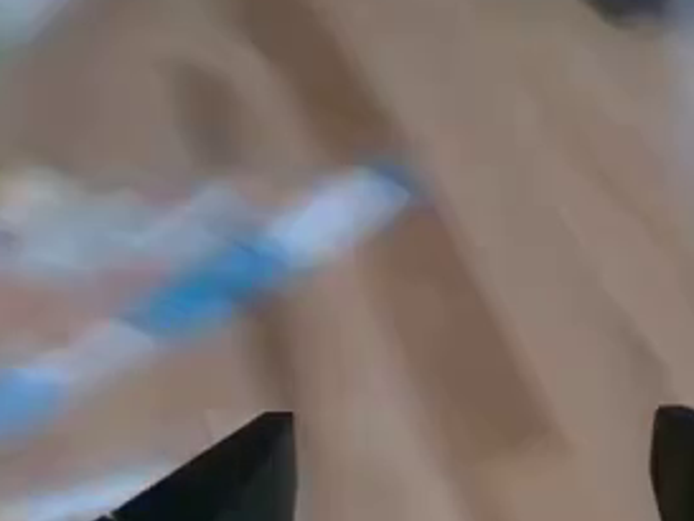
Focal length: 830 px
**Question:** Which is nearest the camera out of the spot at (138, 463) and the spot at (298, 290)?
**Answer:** The closer one is the spot at (138, 463).

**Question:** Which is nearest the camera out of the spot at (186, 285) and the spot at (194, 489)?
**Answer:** The closer one is the spot at (194, 489).

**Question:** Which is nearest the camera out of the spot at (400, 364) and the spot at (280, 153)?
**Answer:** The closer one is the spot at (400, 364).

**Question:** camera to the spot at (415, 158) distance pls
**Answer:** About 340 millimetres.

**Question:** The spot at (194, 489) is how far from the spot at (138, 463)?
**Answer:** Best guess: 187 millimetres.

